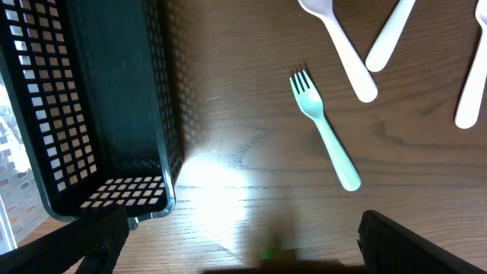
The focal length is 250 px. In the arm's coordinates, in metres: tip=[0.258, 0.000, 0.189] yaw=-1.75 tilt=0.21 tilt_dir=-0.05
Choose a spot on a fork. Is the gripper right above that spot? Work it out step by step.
Fork: at (308, 98)
Spot straight below the gripper: (246, 127)
Gap right in the picture ~ 0.069 m
Gap up in the picture ~ 0.035 m
Picture right, in the arm's axes = (cos(yaw), sin(yaw)) = (cos(-1.75), sin(-1.75)) = (-0.178, -0.984)
Picture up, in the arm's axes = (-sin(yaw), cos(yaw)) = (0.984, -0.178)
Move = gap right * picture right + gap up * picture up = 0.069 * (-0.178, -0.984) + 0.035 * (0.984, -0.178) = (0.022, -0.074) m
Goal = tip + move = (0.258, 0.000) + (0.022, -0.074) = (0.280, -0.074) m
Length of the move = sqrt(0.022**2 + (-0.074)**2) = 0.077 m
Lined up (within 0.02 m)? 0.077 >= 0.02, so no
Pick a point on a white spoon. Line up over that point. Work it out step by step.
White spoon: at (359, 81)
Spot straight below the gripper: (246, 127)
Gap right in the picture ~ 0.122 m
Gap up in the picture ~ 0.055 m
Picture right, in the arm's axes = (cos(yaw), sin(yaw)) = (cos(-1.75), sin(-1.75)) = (-0.178, -0.984)
Picture up, in the arm's axes = (-sin(yaw), cos(yaw)) = (0.984, -0.178)
Move = gap right * picture right + gap up * picture up = 0.122 * (-0.178, -0.984) + 0.055 * (0.984, -0.178) = (0.032, -0.130) m
Goal = tip + move = (0.258, 0.000) + (0.032, -0.130) = (0.290, -0.130) m
Length of the move = sqrt(0.032**2 + (-0.130)**2) = 0.134 m
Lined up before the move (within 0.02 m)? 0.134 >= 0.02, so no
